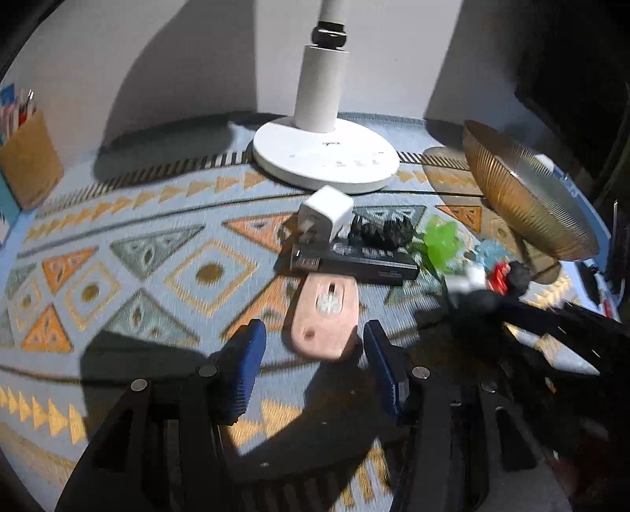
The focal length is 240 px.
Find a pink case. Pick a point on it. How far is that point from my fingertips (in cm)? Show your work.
Where the fingertips would meet: pixel (311, 326), depth: about 13.1 cm
Pink case: pixel (322, 333), depth: about 11.9 cm
Ahead = object depth - fingertip depth = 11.9 - 13.1 = -1.2 cm
Right of the fingertips: about 0.6 cm
Down from the fingertips: about 0.1 cm
Distance = sqrt(ahead^2 + right^2 + down^2) = sqrt((-1.2)^2 + 0.6^2 + 0.1^2) = 1.3 cm
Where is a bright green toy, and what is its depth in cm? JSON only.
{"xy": [440, 239], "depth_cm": 16.1}
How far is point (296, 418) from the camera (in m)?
0.100
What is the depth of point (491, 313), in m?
0.103
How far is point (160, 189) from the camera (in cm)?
18.4
